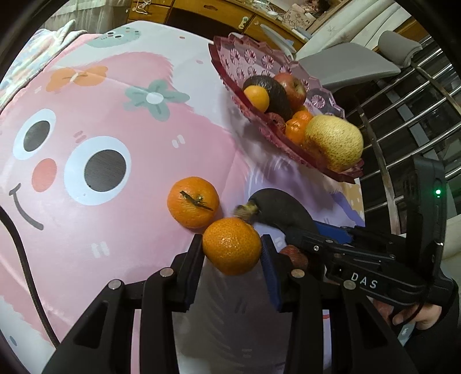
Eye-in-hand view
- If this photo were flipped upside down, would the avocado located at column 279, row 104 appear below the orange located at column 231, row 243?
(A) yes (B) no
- A
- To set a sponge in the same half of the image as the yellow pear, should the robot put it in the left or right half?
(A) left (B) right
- B
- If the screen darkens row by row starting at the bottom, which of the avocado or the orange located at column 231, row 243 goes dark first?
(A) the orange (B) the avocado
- A
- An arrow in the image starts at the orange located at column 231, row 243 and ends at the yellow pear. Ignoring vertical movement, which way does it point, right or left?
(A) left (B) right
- B
